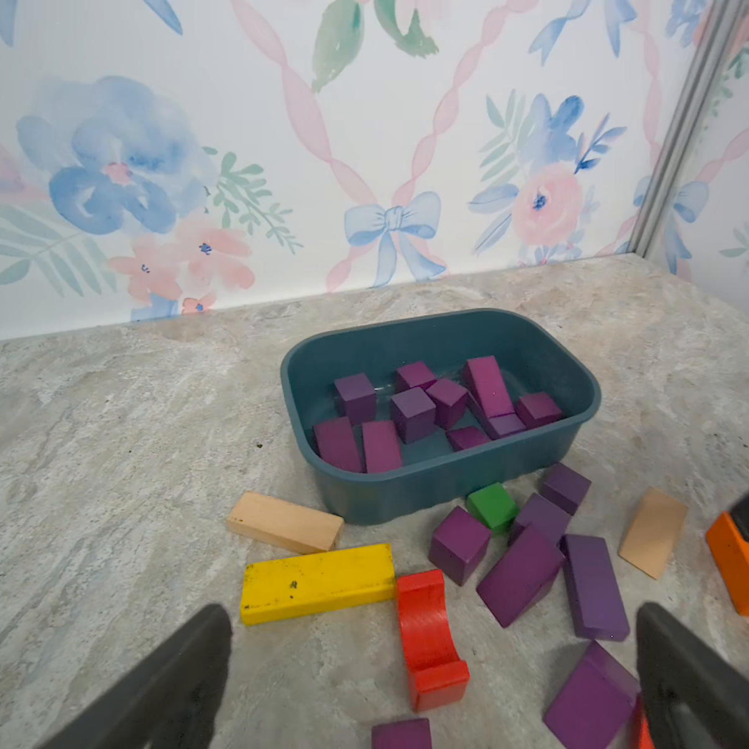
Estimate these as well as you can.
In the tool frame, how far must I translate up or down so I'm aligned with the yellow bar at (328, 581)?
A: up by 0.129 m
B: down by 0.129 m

B: down by 0.129 m

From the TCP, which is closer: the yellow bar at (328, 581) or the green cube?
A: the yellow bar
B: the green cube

A: the yellow bar

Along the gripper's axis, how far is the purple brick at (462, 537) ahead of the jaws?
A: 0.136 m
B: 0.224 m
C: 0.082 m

A: 0.136 m

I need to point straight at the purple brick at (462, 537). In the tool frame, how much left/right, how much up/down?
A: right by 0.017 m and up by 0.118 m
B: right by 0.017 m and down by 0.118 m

B: right by 0.017 m and down by 0.118 m

